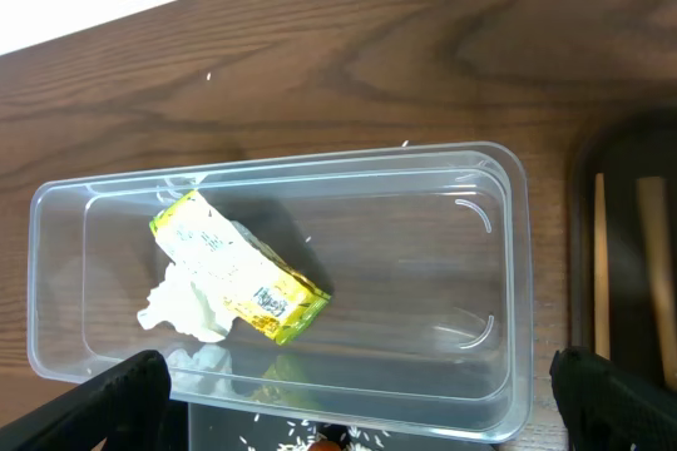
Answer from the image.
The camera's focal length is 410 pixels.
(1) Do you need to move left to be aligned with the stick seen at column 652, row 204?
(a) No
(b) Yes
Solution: a
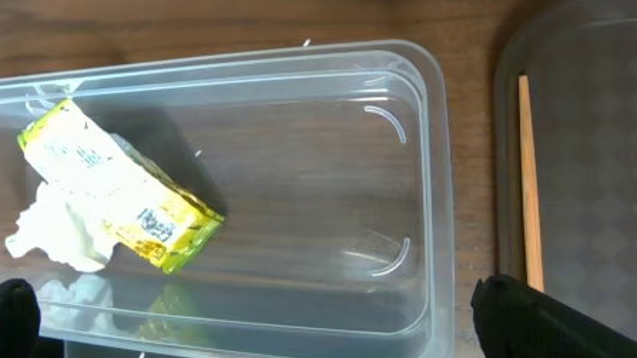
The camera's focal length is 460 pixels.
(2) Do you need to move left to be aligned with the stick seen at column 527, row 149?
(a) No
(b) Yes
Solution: a
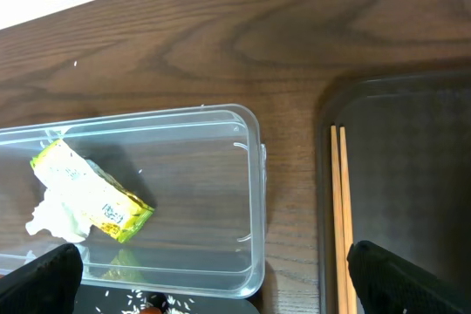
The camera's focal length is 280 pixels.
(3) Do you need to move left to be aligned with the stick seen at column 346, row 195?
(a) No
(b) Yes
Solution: a
